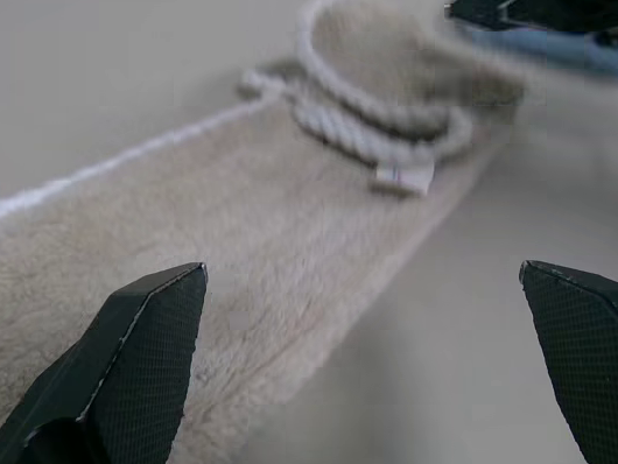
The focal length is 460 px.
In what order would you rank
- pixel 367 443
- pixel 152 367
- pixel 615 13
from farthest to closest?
pixel 615 13 > pixel 367 443 > pixel 152 367

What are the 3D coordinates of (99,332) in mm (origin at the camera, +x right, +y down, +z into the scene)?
(-31, 15, 69)

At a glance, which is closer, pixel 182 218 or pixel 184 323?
pixel 184 323

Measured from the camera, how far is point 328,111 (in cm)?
23.2

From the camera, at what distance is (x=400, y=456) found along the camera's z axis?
0.414 ft

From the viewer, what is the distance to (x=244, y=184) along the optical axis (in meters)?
0.192

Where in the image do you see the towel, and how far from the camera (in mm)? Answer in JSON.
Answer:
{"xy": [240, 272], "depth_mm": 154}

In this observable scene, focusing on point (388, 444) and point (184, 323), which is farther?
point (388, 444)

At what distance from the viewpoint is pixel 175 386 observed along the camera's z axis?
0.276ft

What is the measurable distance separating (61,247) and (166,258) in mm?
32

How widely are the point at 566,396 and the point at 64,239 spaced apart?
147mm

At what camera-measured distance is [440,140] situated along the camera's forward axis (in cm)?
22.9

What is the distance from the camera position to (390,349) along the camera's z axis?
0.148 m

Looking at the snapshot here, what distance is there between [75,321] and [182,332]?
55 mm

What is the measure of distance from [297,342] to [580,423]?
0.081 meters

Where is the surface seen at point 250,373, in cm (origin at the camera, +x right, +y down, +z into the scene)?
(-1.7, 4.0, 12.9)

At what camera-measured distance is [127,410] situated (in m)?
0.066

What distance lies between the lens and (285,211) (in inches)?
7.21
